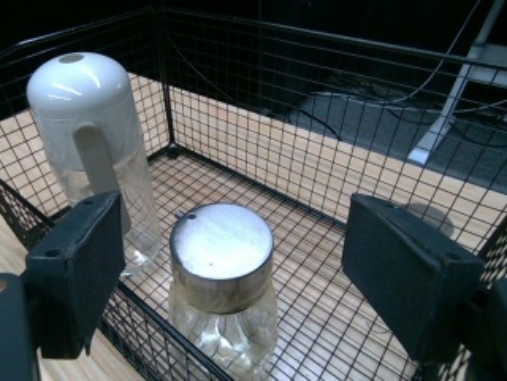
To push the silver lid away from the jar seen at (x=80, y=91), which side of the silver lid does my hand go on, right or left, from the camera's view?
left
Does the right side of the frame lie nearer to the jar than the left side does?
no
